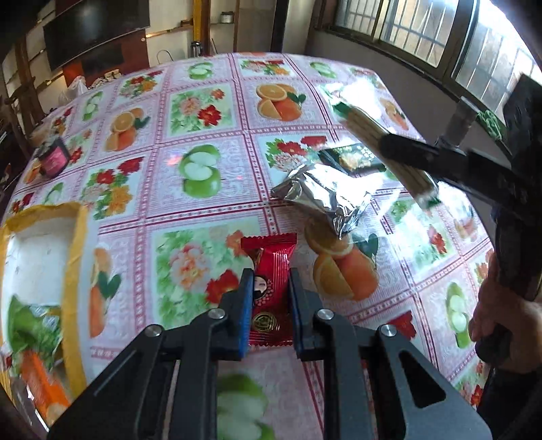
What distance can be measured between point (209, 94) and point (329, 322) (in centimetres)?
33.0

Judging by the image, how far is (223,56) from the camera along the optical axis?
33.3cm

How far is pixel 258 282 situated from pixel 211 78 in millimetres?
342

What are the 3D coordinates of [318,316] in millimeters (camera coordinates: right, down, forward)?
(20, 37, 76)

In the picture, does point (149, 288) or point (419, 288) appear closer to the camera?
point (149, 288)

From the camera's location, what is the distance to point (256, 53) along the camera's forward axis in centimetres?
35.4

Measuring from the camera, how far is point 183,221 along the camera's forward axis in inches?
7.07

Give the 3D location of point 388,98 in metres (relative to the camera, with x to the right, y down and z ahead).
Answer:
(0.262, -0.274, 0.341)

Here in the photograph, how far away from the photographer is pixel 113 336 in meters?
0.116

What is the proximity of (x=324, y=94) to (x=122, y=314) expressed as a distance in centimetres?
40.0

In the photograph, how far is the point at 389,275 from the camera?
17.2 centimetres

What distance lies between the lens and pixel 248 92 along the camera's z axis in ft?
0.906

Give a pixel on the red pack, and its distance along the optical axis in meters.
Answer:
[271,287], 0.107 meters

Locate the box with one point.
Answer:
[73,270]

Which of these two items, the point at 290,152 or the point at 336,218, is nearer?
the point at 336,218

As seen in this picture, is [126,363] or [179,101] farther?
[179,101]

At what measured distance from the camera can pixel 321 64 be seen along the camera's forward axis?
0.350 meters

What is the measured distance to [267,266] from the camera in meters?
0.113

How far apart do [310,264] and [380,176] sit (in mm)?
165
